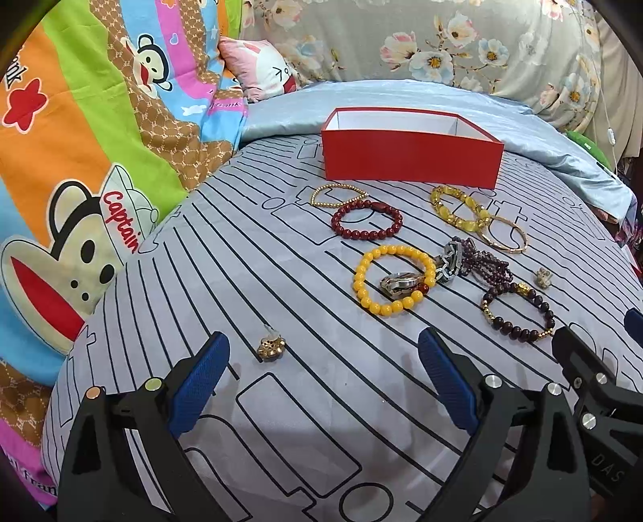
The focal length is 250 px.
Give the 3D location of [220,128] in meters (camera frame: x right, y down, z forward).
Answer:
(-0.219, -0.286, 0.448)

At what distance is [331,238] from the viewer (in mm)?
214

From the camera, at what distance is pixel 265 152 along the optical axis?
16.11 inches

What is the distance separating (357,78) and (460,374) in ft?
4.225

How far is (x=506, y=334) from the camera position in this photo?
0.127m

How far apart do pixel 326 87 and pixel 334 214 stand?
95.8 centimetres

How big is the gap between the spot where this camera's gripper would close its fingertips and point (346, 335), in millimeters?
25

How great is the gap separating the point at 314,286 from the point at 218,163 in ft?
1.236

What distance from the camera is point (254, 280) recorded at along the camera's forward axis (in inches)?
7.38

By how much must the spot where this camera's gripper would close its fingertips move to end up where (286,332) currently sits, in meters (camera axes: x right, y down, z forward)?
(-0.022, 0.011, 0.022)

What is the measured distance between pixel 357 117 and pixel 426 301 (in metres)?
0.366

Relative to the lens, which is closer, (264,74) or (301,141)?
(301,141)

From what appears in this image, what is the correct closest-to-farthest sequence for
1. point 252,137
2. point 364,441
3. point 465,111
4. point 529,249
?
point 364,441
point 529,249
point 252,137
point 465,111

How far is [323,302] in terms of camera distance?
167mm

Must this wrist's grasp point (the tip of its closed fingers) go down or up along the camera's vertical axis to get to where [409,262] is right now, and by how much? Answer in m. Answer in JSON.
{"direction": "up", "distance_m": 0.034}

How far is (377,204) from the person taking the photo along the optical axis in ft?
0.781

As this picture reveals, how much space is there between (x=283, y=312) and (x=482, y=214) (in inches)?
8.31

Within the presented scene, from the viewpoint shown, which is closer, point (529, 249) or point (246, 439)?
point (246, 439)

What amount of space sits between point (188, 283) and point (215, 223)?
85mm

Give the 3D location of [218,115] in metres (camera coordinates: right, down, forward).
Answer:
(-0.247, -0.346, 0.479)

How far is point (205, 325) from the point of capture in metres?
0.160

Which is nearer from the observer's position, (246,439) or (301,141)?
(246,439)

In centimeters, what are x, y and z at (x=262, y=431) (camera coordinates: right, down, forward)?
(-3.2, 9.1, 10.7)

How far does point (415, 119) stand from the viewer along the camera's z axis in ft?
1.204

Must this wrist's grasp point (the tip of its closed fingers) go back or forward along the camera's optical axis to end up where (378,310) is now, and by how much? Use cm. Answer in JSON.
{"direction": "forward", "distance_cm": 2.2}

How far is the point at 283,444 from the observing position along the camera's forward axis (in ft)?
0.330

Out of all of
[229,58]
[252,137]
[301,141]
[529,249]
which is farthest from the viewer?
[229,58]
